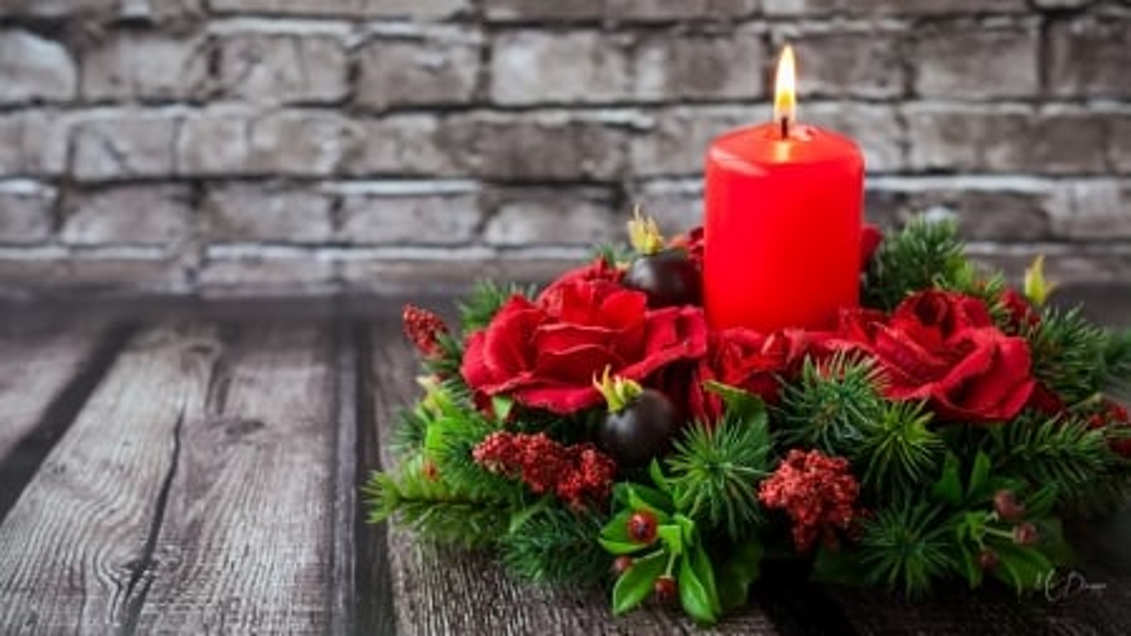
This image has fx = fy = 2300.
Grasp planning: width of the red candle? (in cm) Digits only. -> 6.6
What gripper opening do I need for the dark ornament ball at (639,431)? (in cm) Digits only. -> 3.2
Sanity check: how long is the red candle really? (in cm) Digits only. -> 12.0
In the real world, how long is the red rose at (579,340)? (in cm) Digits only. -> 10.3
